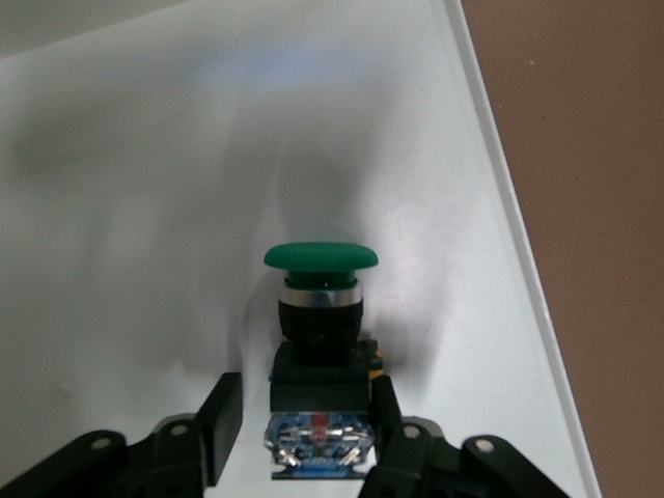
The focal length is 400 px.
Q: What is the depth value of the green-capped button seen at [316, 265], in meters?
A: Close to 0.138 m.
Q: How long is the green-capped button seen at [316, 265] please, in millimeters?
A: It's 37 mm long.
